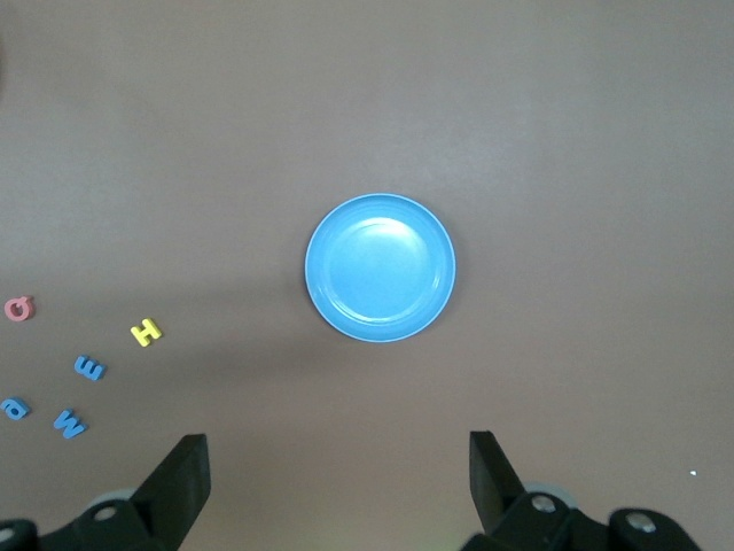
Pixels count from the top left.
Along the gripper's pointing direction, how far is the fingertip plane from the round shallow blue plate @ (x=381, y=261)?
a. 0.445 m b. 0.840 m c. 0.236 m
a
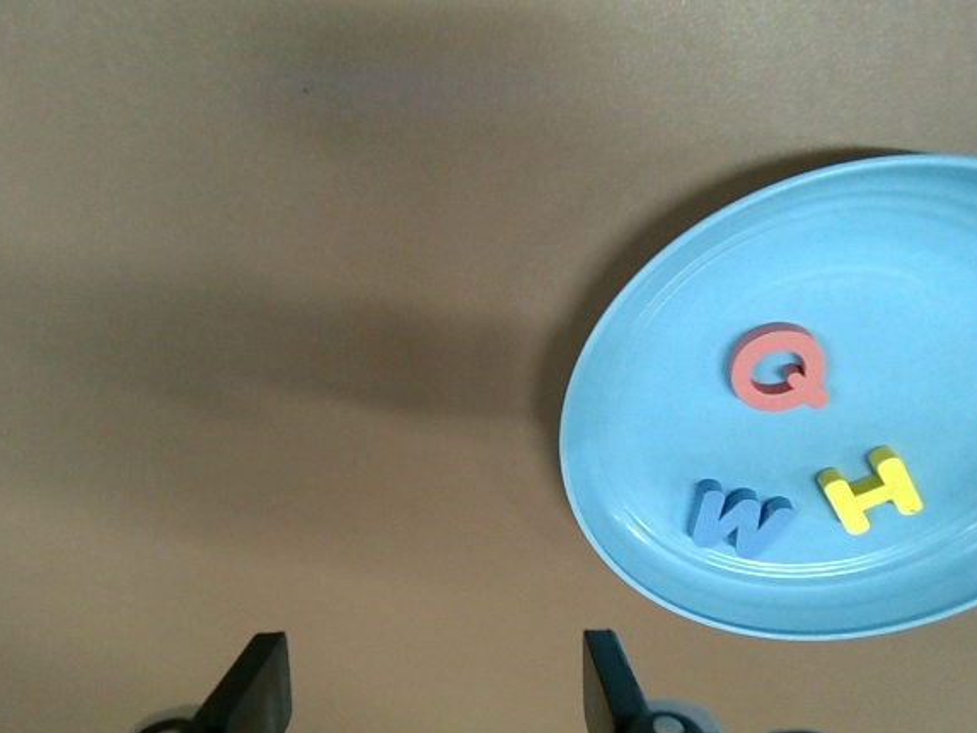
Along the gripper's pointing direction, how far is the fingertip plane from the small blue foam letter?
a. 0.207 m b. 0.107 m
b
